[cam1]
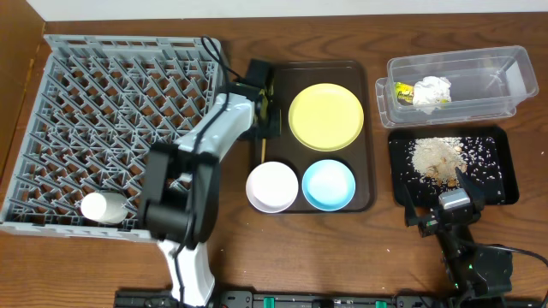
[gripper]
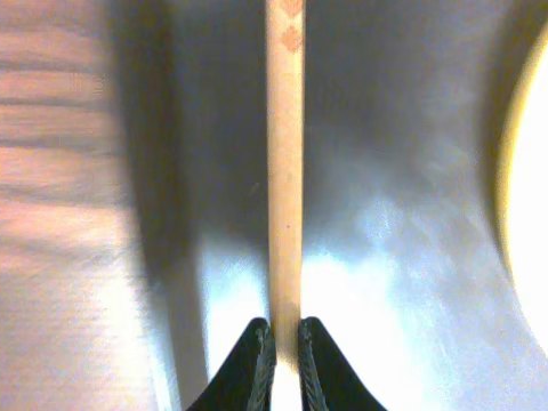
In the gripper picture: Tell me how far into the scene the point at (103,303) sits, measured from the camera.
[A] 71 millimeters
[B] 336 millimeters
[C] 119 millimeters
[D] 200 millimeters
[C] 119 millimeters

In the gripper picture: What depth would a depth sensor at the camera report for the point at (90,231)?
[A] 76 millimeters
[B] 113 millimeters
[B] 113 millimeters

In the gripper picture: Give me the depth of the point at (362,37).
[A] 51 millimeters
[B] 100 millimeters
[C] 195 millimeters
[B] 100 millimeters

